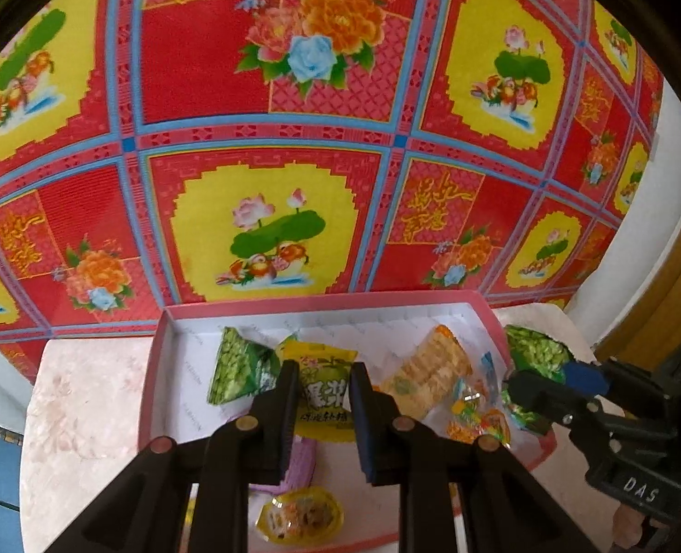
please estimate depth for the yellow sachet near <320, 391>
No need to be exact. Along the camera's viewing axis, the yellow sachet near <320, 391> is 11 cm out.
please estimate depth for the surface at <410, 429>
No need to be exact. Along the camera's viewing axis, the surface at <410, 429> is 7 cm out.
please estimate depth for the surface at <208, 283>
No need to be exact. Along the camera's viewing axis, the surface at <208, 283> is 18 cm out.
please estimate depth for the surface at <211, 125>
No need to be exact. Along the camera's viewing axis, the surface at <211, 125> is 11 cm out.
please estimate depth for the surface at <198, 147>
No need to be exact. Along the camera's viewing axis, the surface at <198, 147> is 12 cm out.
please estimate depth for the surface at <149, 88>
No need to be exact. Along the camera's viewing axis, the surface at <149, 88> is 9 cm out.
